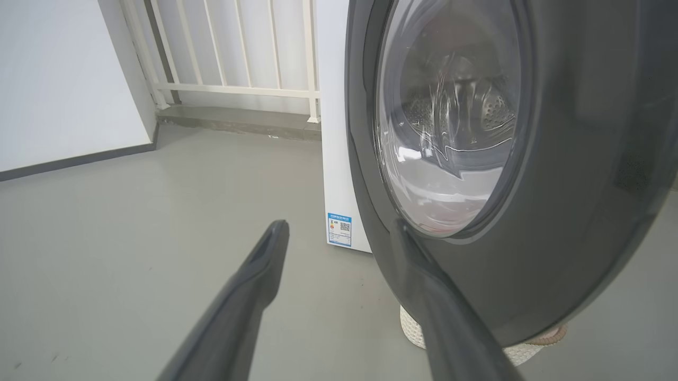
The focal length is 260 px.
Q1. What's the depth to the white wall at pixel (63,79)? Tell me briefly.
A1. That's 109.9 cm.

Q2. Please report the distance between the lens and pixel (121,244). Tell me briefly.
A2. 76.9 cm.

Q3. Kindly provide the distance between the white wall at pixel (63,79) and pixel (59,84). Tell me briefly.
A3. My estimate is 3.3 cm.

Q4. Is pixel (84,230) or is pixel (167,309) the farther one from the camera? Tell me briefly.
A4. That's pixel (84,230).

Q5. What's the depth to pixel (59,84)? Tell me briefly.
A5. 109.8 cm from the camera.

Q6. Under 70 cm from the camera, pixel (71,13)? (Y/N)
A6. N

